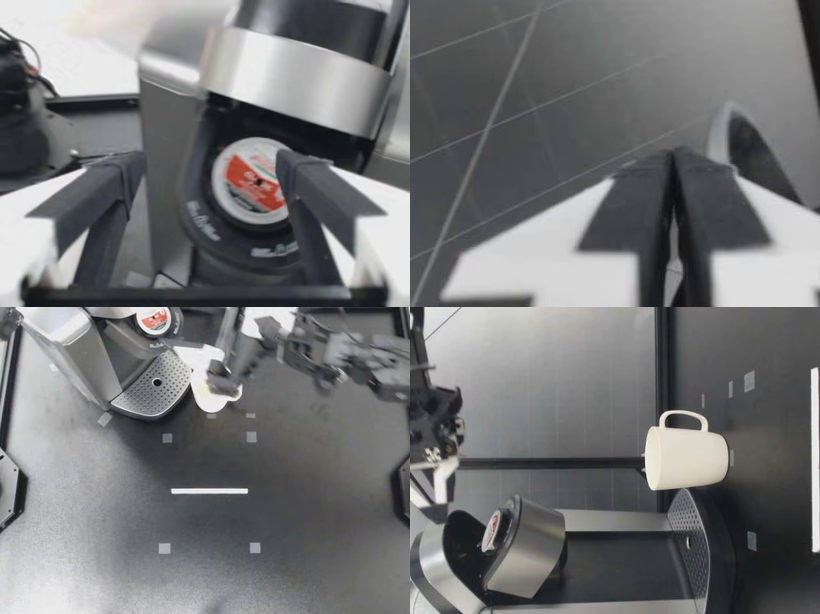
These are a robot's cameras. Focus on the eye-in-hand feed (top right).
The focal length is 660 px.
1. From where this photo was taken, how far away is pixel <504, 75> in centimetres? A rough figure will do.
36 cm
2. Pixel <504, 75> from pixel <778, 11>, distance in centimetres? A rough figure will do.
18 cm
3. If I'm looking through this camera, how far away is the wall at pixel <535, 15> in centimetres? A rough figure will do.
36 cm
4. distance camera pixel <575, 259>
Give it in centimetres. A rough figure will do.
7 cm
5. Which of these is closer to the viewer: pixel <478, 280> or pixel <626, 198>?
pixel <478, 280>
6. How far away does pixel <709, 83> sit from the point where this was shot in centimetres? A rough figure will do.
41 cm
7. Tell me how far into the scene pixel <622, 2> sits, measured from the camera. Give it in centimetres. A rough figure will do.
38 cm
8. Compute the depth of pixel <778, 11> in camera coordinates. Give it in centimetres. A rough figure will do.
42 cm
